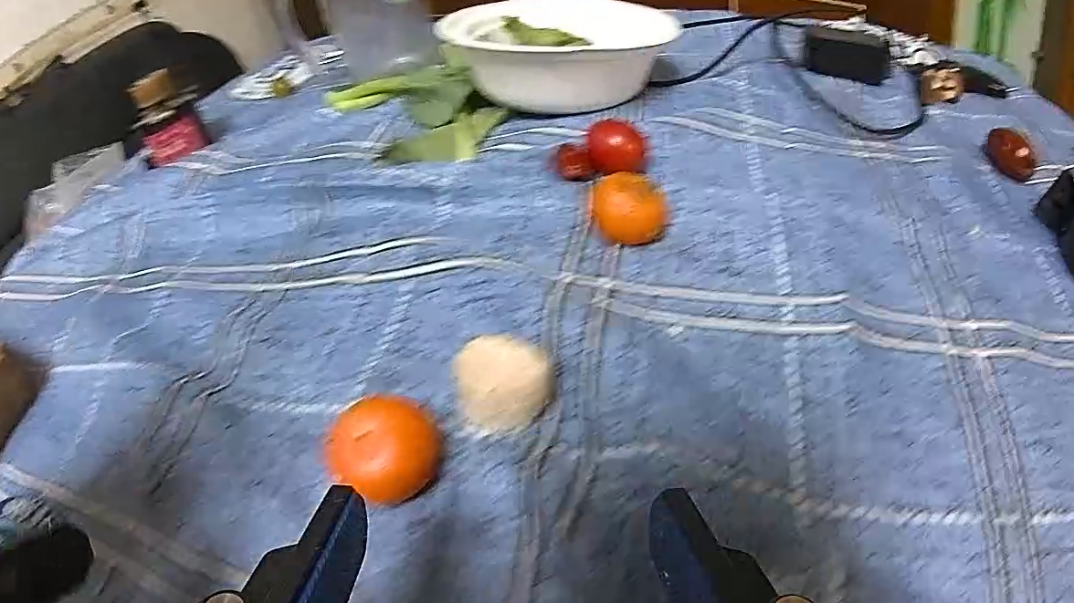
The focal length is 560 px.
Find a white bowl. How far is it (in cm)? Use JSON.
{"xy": [541, 79], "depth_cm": 29.3}
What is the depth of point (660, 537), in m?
0.10
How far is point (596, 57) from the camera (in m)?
0.28
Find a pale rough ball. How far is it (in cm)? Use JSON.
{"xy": [500, 372], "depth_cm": 17.0}
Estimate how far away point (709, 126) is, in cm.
29.2
